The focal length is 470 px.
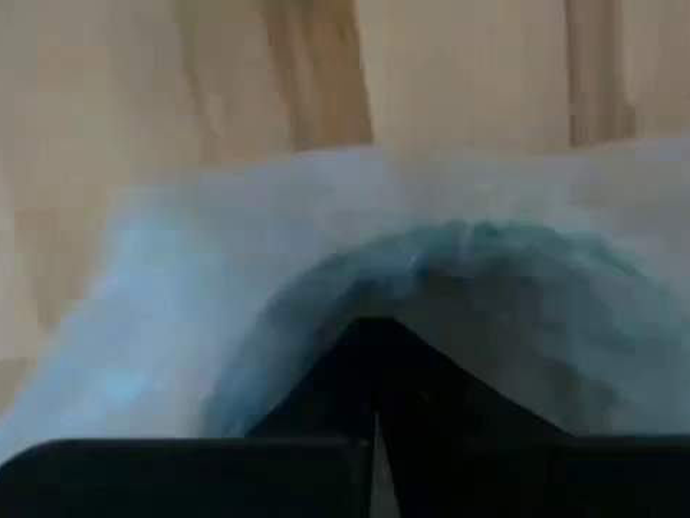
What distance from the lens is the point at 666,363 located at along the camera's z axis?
172 millimetres

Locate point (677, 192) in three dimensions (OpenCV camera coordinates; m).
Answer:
(0.117, -0.024, 0.166)

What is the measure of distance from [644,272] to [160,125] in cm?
18.1

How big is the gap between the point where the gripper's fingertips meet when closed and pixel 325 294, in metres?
0.06

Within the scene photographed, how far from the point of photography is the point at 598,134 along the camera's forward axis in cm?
16.2

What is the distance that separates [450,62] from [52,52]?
0.441 ft

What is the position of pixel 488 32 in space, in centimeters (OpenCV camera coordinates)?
(4.8, -7.6, 15.6)

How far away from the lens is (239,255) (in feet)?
0.56

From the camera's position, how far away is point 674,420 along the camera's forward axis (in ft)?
0.56

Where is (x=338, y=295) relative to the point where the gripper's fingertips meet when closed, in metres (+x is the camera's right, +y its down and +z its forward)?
(-0.011, -0.006, 0.061)

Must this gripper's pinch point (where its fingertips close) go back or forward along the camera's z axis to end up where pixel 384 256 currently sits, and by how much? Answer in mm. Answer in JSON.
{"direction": "forward", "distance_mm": 60}

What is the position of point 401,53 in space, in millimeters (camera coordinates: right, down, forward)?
(19, -69, 157)

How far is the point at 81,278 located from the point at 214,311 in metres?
0.05

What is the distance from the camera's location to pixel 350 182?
0.542 ft

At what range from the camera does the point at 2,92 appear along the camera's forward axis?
0.16 metres

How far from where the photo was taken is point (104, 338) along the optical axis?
0.17 meters

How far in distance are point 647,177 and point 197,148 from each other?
0.16 metres

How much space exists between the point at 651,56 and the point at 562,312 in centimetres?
9.2

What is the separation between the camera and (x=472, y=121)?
16.1 cm

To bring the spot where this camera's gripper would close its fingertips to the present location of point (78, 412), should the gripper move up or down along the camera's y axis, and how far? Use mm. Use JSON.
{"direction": "down", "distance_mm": 40}

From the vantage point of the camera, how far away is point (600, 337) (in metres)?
0.17

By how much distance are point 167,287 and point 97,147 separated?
0.179 feet
